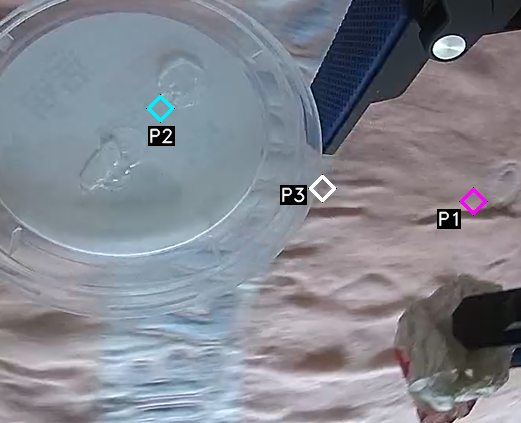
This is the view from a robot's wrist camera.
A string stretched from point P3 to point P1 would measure 94 mm.
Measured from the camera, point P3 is 215 mm away.
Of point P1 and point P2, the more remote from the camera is point P1.
